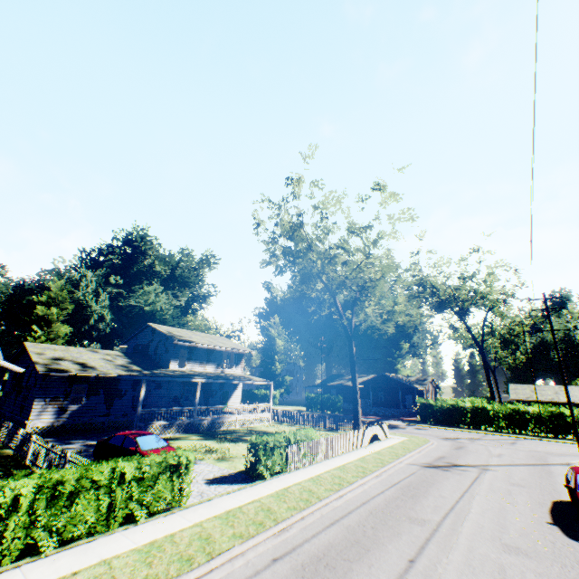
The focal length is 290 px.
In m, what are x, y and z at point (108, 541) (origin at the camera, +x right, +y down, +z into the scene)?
(-4.94, 6.87, 7.89)

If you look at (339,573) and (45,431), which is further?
(45,431)

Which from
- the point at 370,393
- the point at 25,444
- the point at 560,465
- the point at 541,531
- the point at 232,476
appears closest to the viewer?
the point at 541,531

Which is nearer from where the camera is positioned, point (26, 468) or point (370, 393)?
point (26, 468)

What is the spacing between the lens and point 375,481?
14.1 meters

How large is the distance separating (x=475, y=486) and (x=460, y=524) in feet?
17.4

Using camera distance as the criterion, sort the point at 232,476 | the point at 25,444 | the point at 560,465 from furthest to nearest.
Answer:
the point at 560,465 → the point at 25,444 → the point at 232,476

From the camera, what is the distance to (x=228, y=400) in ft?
112

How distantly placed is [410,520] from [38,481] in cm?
1153

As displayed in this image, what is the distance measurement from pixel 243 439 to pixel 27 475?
1338 centimetres

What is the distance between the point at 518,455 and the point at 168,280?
172ft

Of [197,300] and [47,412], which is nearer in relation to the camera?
[47,412]

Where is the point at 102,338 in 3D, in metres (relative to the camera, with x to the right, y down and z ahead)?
(-28.47, 7.52, 44.12)

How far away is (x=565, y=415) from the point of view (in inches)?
1212

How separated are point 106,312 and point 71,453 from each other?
113 feet

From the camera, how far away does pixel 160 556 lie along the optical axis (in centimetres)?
730

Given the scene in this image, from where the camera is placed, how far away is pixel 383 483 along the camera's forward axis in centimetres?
1392

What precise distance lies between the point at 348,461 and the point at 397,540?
8773mm

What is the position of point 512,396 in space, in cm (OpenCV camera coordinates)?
(3445, 1656, 4472)

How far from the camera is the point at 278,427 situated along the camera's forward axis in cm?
2950

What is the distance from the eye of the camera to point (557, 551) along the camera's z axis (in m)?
8.55

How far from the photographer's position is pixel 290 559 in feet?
25.0

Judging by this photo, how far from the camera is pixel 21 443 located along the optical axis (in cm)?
1594
